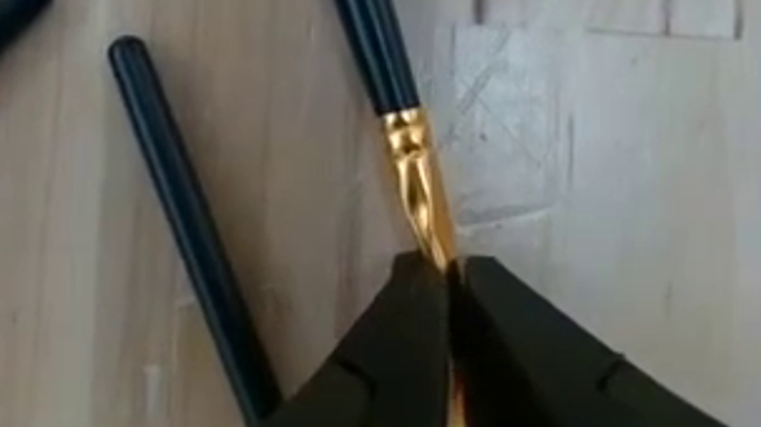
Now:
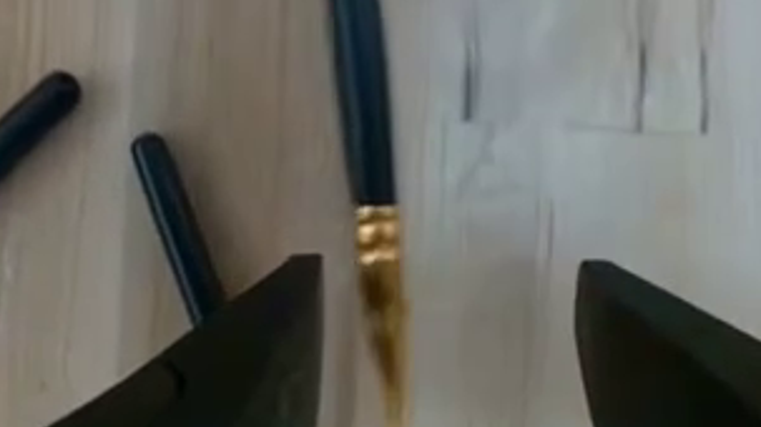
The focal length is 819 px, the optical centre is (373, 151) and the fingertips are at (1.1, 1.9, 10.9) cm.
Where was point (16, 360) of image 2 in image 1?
out of view
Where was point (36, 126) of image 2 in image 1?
[3, 28]
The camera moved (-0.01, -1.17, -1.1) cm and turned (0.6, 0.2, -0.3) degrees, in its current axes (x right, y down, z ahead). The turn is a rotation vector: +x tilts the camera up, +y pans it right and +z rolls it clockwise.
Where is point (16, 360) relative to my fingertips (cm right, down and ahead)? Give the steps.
Same point in image 1: out of view, so can't triangulate
Estimated depth ~ 11.9 cm
Right of the camera = (x - centre x) * depth / focal length = (16 - 373) * 11.9 / 819 = -5.2 cm
Down from the camera = (y - centre y) * depth / focal length = (360 - 151) * 11.9 / 819 = 3.0 cm
From the fingertips = (right, down, depth) - fingertips = (-5.2, 3.0, 11.9) - (1.1, 1.9, 10.9) = (-6.3, 1.1, 1.0) cm
Between the fingers? no
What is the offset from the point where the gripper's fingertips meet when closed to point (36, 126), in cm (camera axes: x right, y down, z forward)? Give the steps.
Same point in image 1: (3, 28)
Lens distortion: small
Without the rotation = (3, 28) rotated by (-0.6, -0.2, 0.3) degrees = (1, 35)
Disparity in y = 35 - 126 = -91 px
Pixels from centre = 35 - 151 = -116 px
Depth = (focal length * move down - pixels from centre * move ahead) / disparity = (819 * (-1.17) - (-116) * (-1.1)) / (-91) = (-958.23 - 127.6) / (-91) = -1085.83 / (-91) = 11.9 cm
Right of the camera = (x - centre x) * depth / focal length = (36 - 373) * 11.9 / 819 = -4.9 cm
Down from the camera = (y - centre y) * depth / focal length = (126 - 151) * 11.9 / 819 = -0.4 cm
From the fingertips = (right, down, depth) - fingertips = (-4.9, -0.4, 11.9) - (1.1, 1.9, 10.9) = (-6.0, -2.3, 1.0) cm
Between the fingers? no
